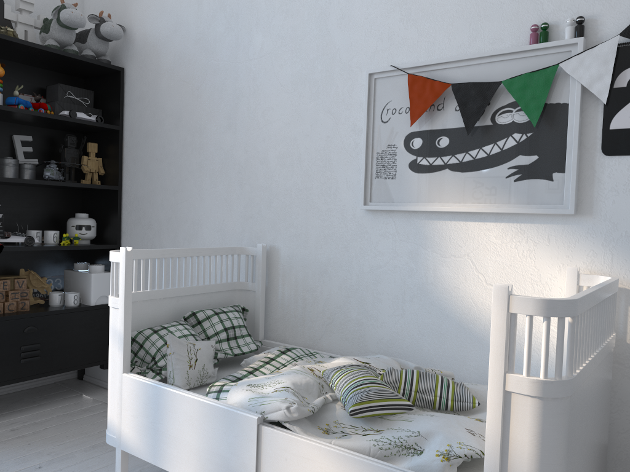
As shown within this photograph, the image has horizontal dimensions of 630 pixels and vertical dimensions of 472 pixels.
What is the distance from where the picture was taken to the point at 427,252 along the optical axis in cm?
183

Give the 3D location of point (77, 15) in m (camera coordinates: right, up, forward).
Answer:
(-1.08, 1.03, 2.50)

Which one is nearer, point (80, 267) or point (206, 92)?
point (206, 92)

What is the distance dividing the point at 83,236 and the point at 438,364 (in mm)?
1890

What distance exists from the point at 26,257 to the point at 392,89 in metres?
2.04

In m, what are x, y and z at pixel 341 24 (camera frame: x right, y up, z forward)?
(0.10, 0.80, 2.02)

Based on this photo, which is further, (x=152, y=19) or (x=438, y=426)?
(x=152, y=19)

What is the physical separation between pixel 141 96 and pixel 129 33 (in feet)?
1.13

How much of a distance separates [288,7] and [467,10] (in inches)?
29.7

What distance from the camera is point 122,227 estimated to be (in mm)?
2830

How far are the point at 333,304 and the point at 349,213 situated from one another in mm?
347

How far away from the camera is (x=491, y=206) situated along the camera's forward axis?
5.49ft

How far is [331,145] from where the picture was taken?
2.05m

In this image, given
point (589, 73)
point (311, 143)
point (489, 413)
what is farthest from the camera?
point (311, 143)

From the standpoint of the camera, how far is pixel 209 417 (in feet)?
4.80

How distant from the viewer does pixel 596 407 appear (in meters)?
1.25

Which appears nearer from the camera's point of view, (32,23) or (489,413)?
(489,413)

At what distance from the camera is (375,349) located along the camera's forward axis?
1948 mm

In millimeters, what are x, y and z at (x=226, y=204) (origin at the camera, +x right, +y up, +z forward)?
(-388, 155, 2382)

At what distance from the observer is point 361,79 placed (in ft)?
6.46

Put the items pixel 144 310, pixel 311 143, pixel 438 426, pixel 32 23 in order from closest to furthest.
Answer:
pixel 438 426 → pixel 144 310 → pixel 311 143 → pixel 32 23

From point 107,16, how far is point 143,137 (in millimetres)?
733

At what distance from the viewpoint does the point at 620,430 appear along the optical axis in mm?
1496
